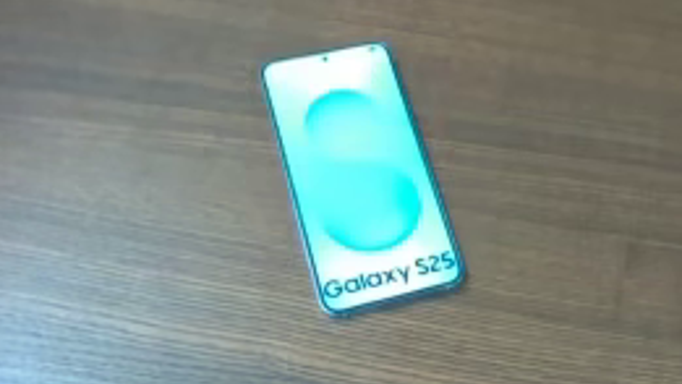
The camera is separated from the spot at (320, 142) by 44.0cm.
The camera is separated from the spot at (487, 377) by 38.9cm.
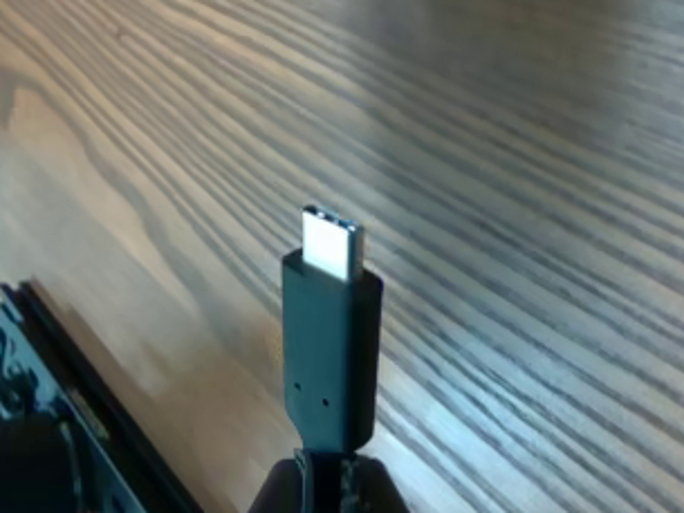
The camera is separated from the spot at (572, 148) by 19.7cm.
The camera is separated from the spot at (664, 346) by 18.4cm.
